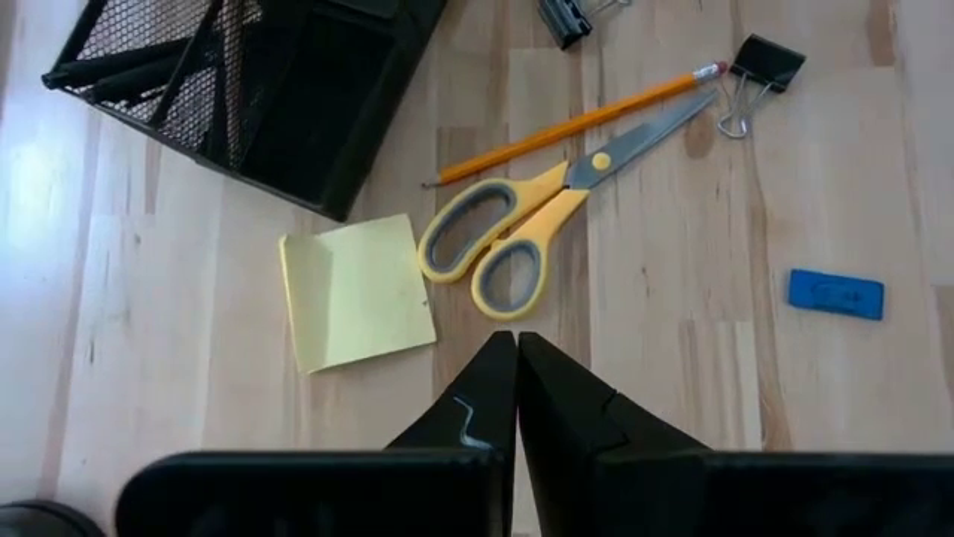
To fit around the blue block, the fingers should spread 0.7 in.
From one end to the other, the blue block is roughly 1.9 in.
